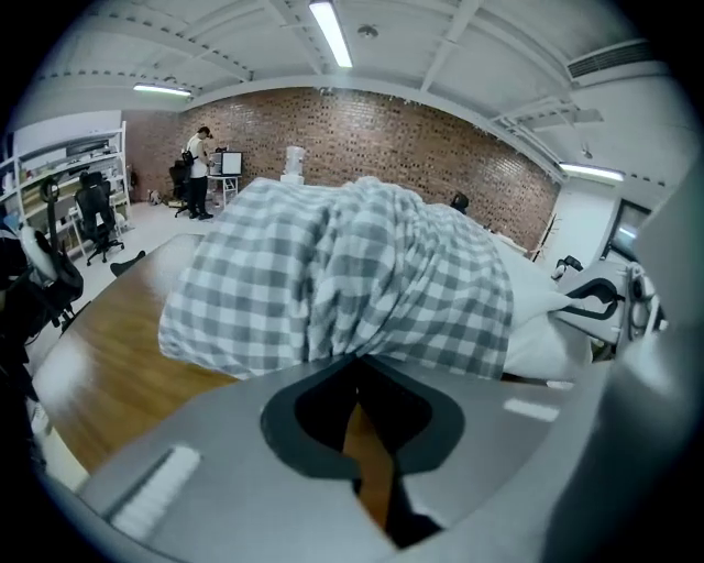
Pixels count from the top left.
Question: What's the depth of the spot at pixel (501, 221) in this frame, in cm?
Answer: 277.5 cm.

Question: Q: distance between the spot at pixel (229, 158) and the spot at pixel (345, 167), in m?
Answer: 2.223 m.

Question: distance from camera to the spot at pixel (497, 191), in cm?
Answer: 251.7 cm.

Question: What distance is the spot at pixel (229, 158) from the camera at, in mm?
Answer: 2255 mm.

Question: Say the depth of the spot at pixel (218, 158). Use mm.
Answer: 2178 mm.

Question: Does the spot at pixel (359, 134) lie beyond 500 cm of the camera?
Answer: No.

